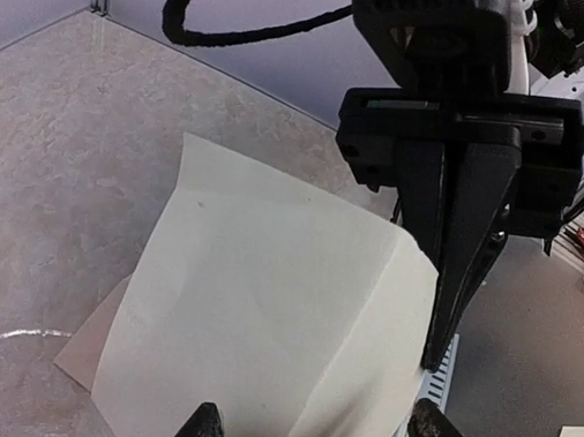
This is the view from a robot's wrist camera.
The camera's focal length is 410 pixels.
From where the picture was taken, the spot at pixel (42, 224) is about 39.3 centimeters away.
Checking the spot at pixel (290, 219) against the spot at pixel (84, 253), the farther from the camera turns out to be the spot at pixel (84, 253).
Looking through the camera, the spot at pixel (31, 435) is about 26.6 centimeters away.
From where the picture was taken, the spot at pixel (281, 224) is about 10.6 centimeters away.
The range from the camera to the spot at pixel (375, 293) is 9.2 centimeters.
The depth of the spot at pixel (300, 289) is 9.9 centimeters.
The direct distance between the spot at pixel (42, 224) and the spot at pixel (281, 224) works out to 39.6 centimeters.
